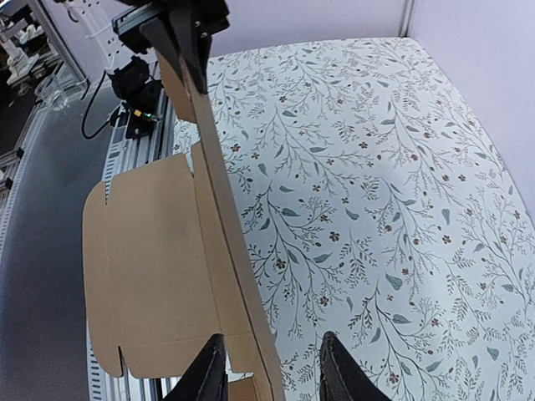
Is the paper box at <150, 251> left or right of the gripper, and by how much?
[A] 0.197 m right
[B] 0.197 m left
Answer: B
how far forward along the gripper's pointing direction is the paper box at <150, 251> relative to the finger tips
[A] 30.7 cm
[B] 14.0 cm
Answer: A
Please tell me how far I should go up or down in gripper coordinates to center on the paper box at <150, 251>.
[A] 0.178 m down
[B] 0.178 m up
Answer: A
